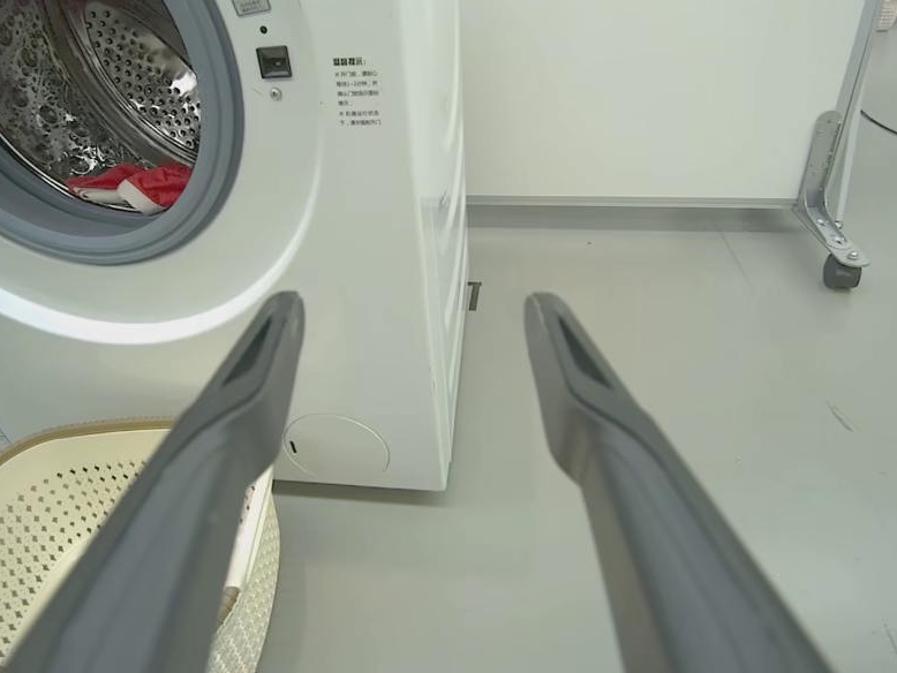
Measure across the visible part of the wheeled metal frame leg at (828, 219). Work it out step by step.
Actual size ≈ 24.5 cm
Edges: (814, 134), (840, 288)
Size in the image = sqrt((840 - 814)^2 + (288 - 134)^2) = 156 px
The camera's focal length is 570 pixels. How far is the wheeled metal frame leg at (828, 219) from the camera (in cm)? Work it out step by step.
Distance = focal length * actual size / size in the image = 570 * 24.5 / 156 = 89.5 cm
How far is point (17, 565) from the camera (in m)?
0.53
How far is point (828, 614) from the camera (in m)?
0.48
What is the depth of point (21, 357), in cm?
56.3
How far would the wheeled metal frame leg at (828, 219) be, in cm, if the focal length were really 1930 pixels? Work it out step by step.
Distance = focal length * actual size / size in the image = 1930 * 24.5 / 156 = 303.1 cm
